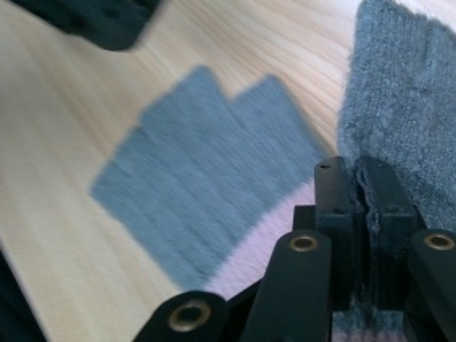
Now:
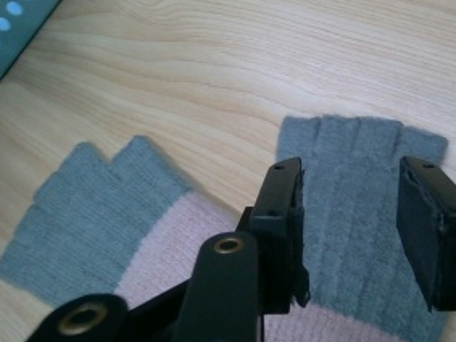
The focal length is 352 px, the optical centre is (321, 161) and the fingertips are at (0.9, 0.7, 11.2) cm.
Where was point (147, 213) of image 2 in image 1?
[274, 182]
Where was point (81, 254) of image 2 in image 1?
[185, 204]
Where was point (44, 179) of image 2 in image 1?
[152, 99]
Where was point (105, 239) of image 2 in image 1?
[217, 197]
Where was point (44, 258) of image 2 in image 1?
[143, 195]
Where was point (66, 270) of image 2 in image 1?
[167, 217]
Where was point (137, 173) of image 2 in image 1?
[266, 125]
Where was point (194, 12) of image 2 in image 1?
out of view
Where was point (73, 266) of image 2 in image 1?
[175, 216]
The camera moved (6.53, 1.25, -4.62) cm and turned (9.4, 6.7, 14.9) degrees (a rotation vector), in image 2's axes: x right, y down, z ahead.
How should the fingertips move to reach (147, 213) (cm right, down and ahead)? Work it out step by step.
Same point in image 1: (274, 182)
Lens distortion: small
With the camera's turn undone = (274, 182) rotated by (-9.4, -6.7, -14.9) degrees = (245, 259)
Disparity in x = 245 - 147 = 98 px
Pixels from centre = 245 - 321 = -76 px
Depth = (focal length * move right - pixels from centre * move ahead) / disparity = (352 * 6.53 - (-76) * (-4.62)) / 98 = (2298.56 - 351.12) / 98 = 1947.44 / 98 = 19.9 cm
Right of the camera = (x - centre x) * depth / focal length = (147 - 321) * 19.9 / 352 = -9.8 cm
Down from the camera = (y - centre y) * depth / focal length = (213 - 161) * 19.9 / 352 = 2.9 cm
From the fingertips = (right, down, depth) - fingertips = (-9.8, 2.9, 19.9) - (0.9, 0.7, 11.2) = (-10.7, 2.2, 8.7) cm
If I closed now, would that point be between the fingertips? no
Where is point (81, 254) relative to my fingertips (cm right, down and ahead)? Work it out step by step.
Same point in image 1: (185, 204)
Lens distortion: small
With the camera's turn undone = (185, 204) rotated by (-9.4, -6.7, -14.9) degrees = (154, 311)
Disparity in x = 154 - 81 = 73 px
Pixels from centre = 154 - 321 = -167 px
Depth = (focal length * move right - pixels from centre * move ahead) / disparity = (352 * 6.53 - (-167) * (-4.62)) / 73 = (2298.56 - 771.54) / 73 = 1527.02 / 73 = 20.9 cm
Right of the camera ~ -14.4 cm
Down from the camera ~ 5.6 cm
From the fingertips = (right, down, depth) - fingertips = (-14.4, 5.6, 20.9) - (0.9, 0.7, 11.2) = (-15.3, 4.9, 9.7) cm
If I closed now, would that point be between the fingertips? no
